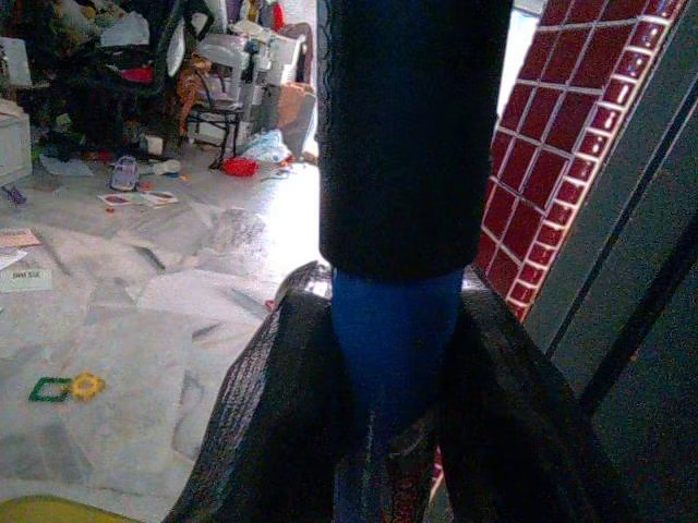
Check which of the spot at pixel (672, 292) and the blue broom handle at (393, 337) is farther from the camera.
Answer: My answer is the spot at pixel (672, 292).
